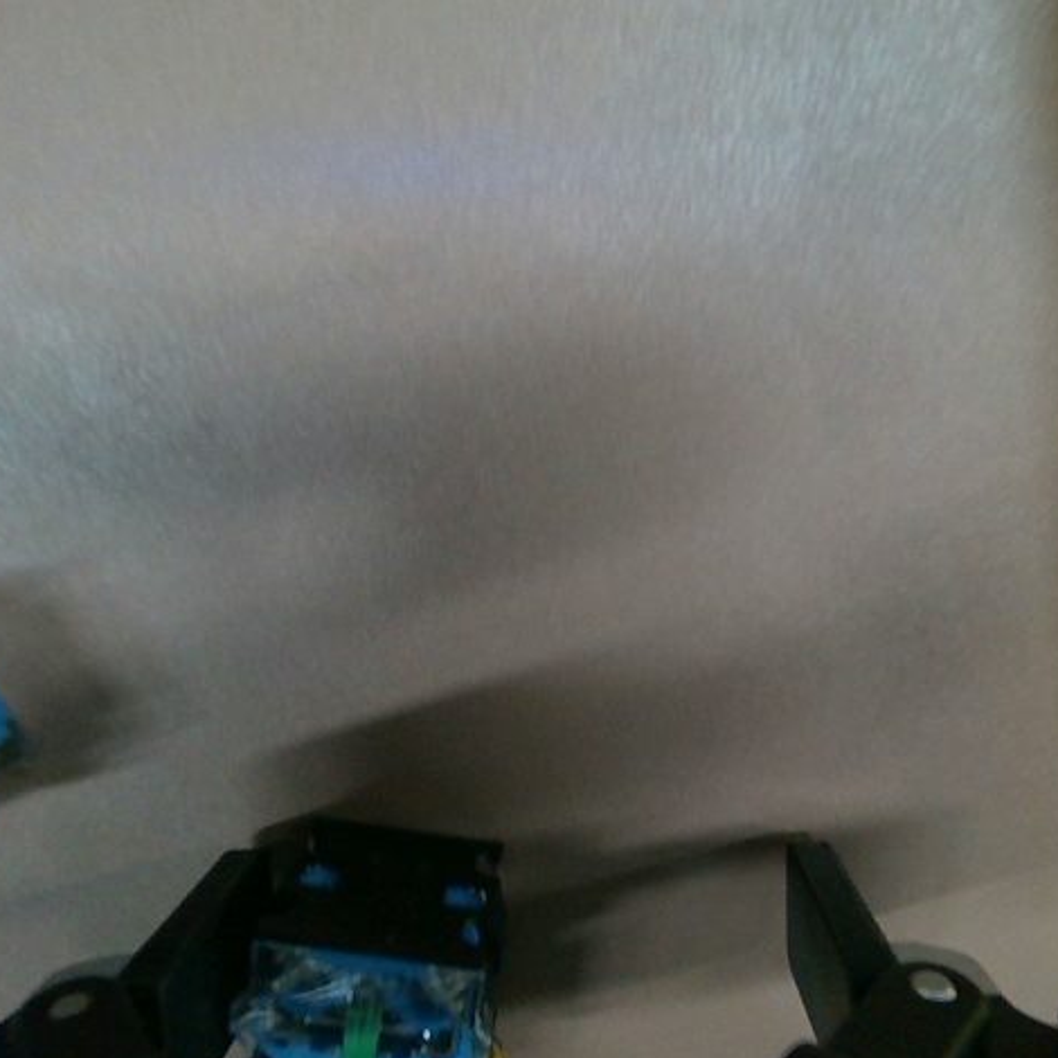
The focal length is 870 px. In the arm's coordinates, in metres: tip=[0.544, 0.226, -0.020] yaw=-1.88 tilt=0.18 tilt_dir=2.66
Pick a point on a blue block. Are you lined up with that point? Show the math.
Blue block: at (370, 957)
Where the gripper would land: (530, 860)
Offset right in the image ≈ -0.018 m
Offset up in the image ≈ 0.016 m (measured in the arm's xy plane; from this camera angle, the point appears below the landing spot)
Image right, in the arm's axes = (cos(yaw), sin(yaw)) = (cos(-1.88), sin(-1.88)) = (-0.304, -0.953)
Image up, in the arm's axes = (-sin(yaw), cos(yaw)) = (0.953, -0.304)
Move = offset right × image right + offset up × image up = -0.018 × (-0.304, -0.953) + 0.016 × (0.953, -0.304) = (0.021, 0.012) m
Goal = tip + move = (0.544, 0.226) + (0.021, 0.012) = (0.565, 0.238) m
Length of the move = √(0.021² + 0.012²) = 0.024 m
Lined up (within 0.02 m)? 0.024 ≥ 0.02, so no
